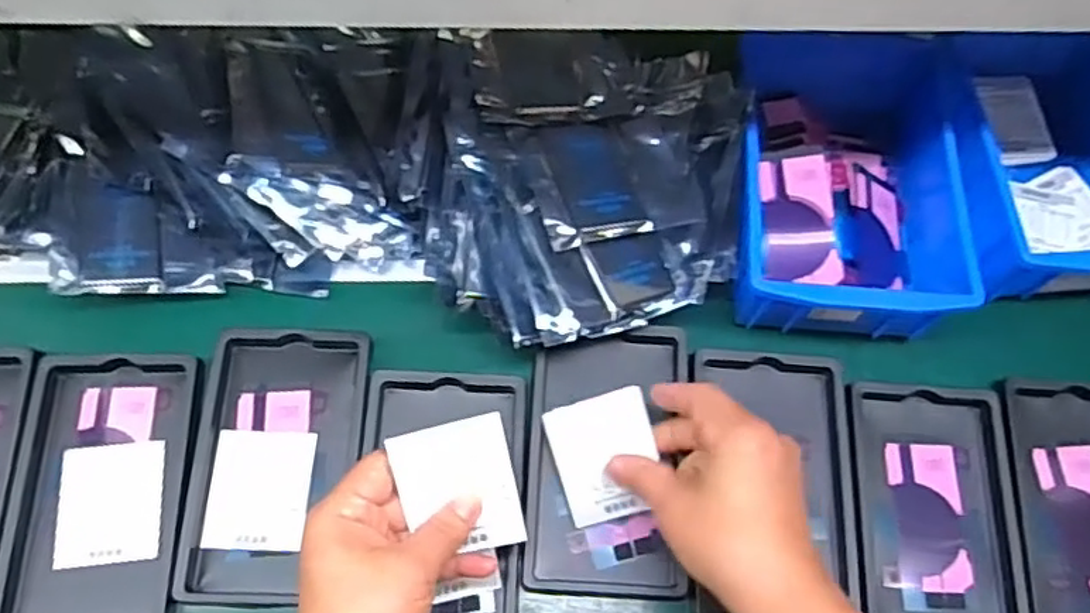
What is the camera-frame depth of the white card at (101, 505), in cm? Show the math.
Edges: (108, 444), (108, 566)
True span across the line of sight ≈ 7.0 cm
Apparent span = 566 − 444 = 122 px
Focal length ≈ 790 px
Distance from the camera = focal length × true span ÷ apparent span = 790 × 7.0 ÷ 122 = 45.3 cm
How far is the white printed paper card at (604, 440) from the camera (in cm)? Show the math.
Edges: (589, 398), (627, 518)
True span across the line of sight ≈ 7.2 cm
Apparent span = √((627 − 589)² + (518 − 398)²) = 126 px
Distance from the camera = focal length × true span ÷ apparent span = 790 × 7.2 ÷ 126 = 45.1 cm
